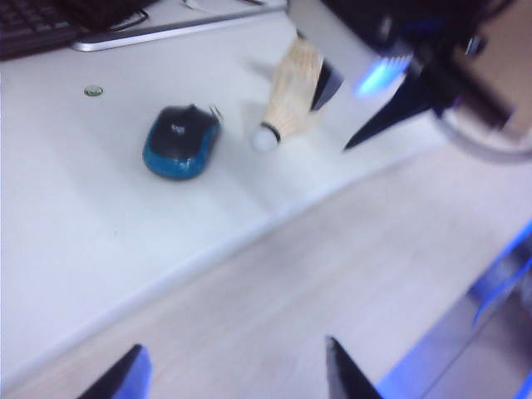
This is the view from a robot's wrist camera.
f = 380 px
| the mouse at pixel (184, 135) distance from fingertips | 26 cm |
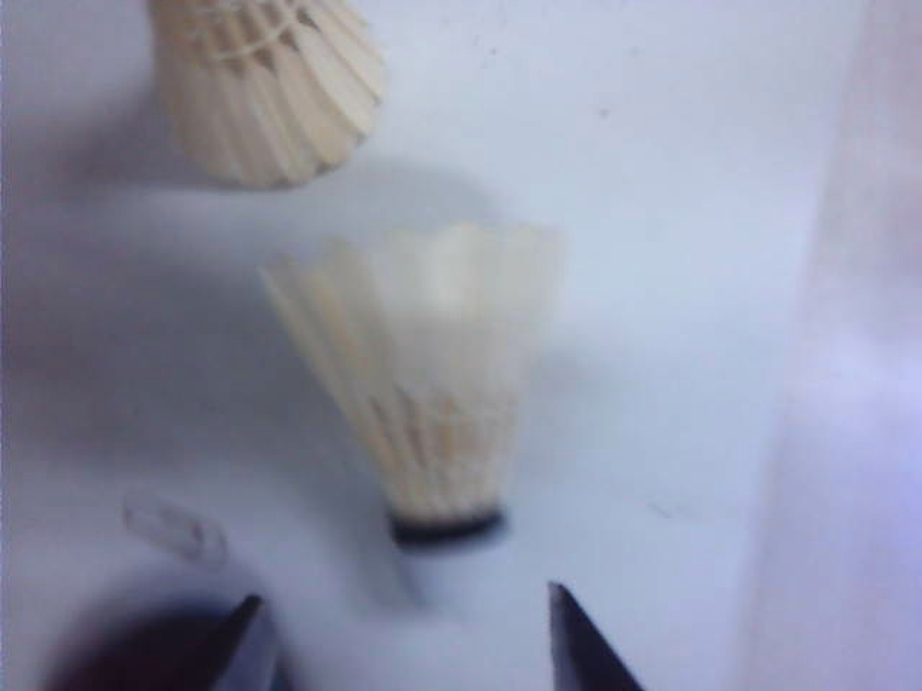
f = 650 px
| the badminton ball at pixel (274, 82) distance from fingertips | 12 cm |
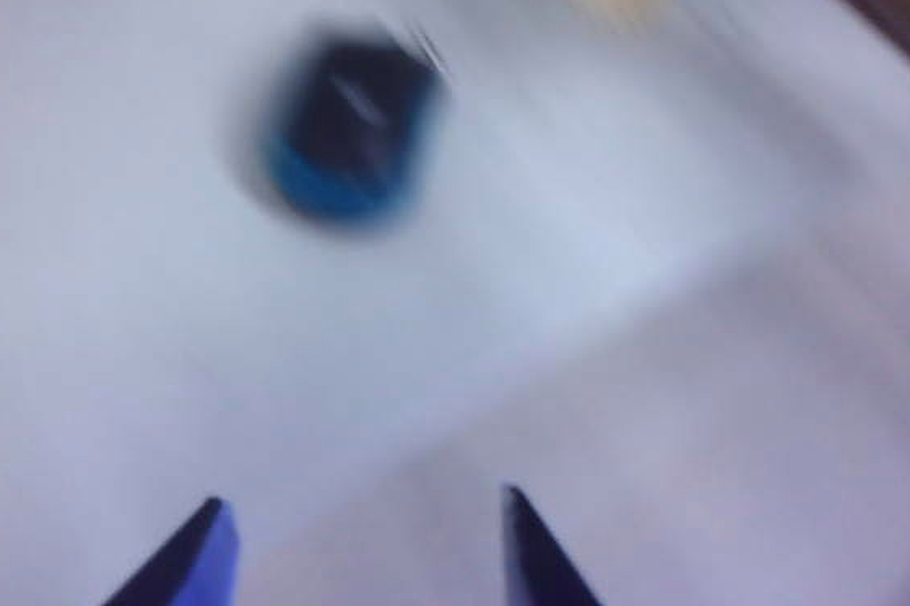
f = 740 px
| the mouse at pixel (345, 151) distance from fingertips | 17 cm |
